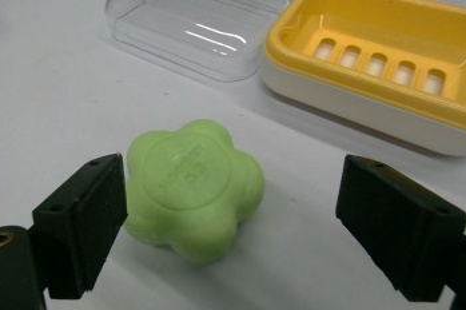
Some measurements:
The breadth of the green soap is about 6 centimetres.
The yellow tray seen at [394, 51] and the green soap seen at [195, 182] sit about 17 centimetres from each other.
Of the green soap and the yellow tray, the more distant from the viewpoint is the yellow tray.
